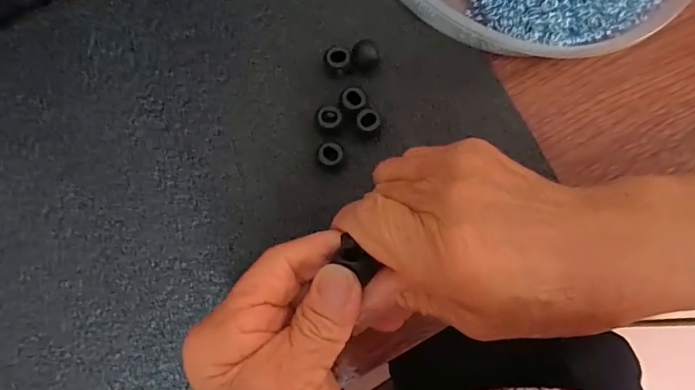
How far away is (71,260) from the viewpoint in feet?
0.792

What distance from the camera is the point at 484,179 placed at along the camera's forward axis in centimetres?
15.4

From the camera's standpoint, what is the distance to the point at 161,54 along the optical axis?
26.4 centimetres

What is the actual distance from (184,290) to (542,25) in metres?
0.259

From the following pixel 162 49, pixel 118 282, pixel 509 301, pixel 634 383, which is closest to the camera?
pixel 509 301

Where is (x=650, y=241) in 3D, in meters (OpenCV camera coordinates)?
(0.105, 0.016, 0.147)

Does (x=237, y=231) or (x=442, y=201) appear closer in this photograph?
(x=442, y=201)

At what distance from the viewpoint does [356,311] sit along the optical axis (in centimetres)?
17.0

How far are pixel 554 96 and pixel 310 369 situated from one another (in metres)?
0.229

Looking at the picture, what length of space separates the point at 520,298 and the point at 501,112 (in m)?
0.153

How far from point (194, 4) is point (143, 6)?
0.032m

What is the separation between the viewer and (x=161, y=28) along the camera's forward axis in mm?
266

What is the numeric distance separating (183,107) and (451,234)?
0.632 feet

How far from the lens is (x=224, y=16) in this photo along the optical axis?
0.268 m

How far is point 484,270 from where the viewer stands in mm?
135

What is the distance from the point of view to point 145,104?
258mm

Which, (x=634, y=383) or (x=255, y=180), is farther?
(x=634, y=383)

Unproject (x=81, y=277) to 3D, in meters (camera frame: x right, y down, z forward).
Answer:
(-0.150, 0.047, 0.240)

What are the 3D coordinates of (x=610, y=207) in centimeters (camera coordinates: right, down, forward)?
(9.6, 0.5, 15.4)

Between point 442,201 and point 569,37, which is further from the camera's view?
point 569,37

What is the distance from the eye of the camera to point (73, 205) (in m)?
0.247

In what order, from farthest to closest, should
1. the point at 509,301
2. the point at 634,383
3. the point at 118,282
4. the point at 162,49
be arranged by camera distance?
the point at 634,383 > the point at 162,49 > the point at 118,282 > the point at 509,301

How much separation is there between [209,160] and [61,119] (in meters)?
0.093
